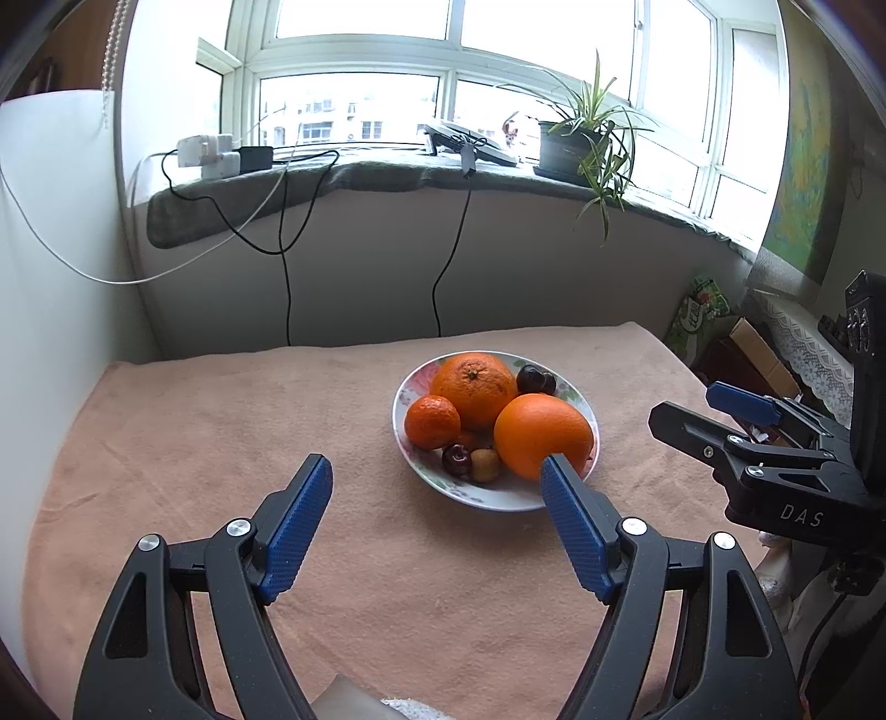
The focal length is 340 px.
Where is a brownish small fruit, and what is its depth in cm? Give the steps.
Position in the image: (485, 464)
Edges: (485, 448), (486, 483)
Apparent size = √((486 − 485)² + (483 − 448)²) = 35 px
Real size ≈ 2.7 cm
Distance = focal length × real size / apparent size = 340 × 2.7 / 35 = 26.2 cm
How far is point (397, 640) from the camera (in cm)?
15.6
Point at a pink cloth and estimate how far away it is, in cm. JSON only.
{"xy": [222, 443], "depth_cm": 25.9}
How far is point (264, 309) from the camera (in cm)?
46.5
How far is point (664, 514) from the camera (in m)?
0.228
